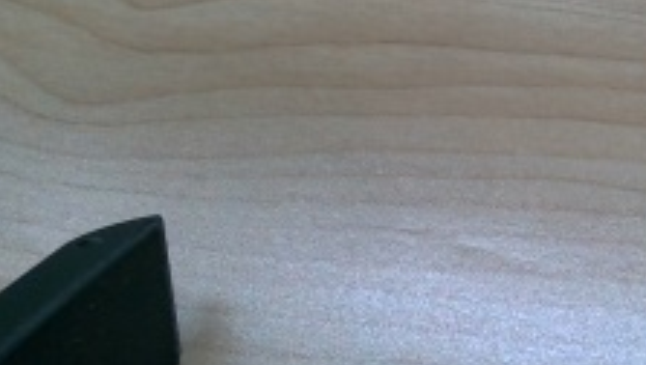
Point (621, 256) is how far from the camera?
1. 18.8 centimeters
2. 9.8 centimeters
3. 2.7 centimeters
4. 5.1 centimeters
2
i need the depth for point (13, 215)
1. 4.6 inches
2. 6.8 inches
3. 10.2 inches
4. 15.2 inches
1
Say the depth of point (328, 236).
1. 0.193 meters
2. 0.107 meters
2
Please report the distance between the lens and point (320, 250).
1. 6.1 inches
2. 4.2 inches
2
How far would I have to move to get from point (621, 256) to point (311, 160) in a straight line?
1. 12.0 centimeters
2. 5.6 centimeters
2
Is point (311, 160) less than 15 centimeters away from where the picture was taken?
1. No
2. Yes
2
